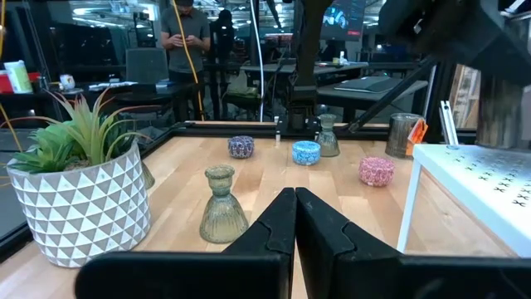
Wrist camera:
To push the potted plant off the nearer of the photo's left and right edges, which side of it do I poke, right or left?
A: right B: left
A
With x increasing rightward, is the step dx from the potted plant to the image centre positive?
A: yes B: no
A
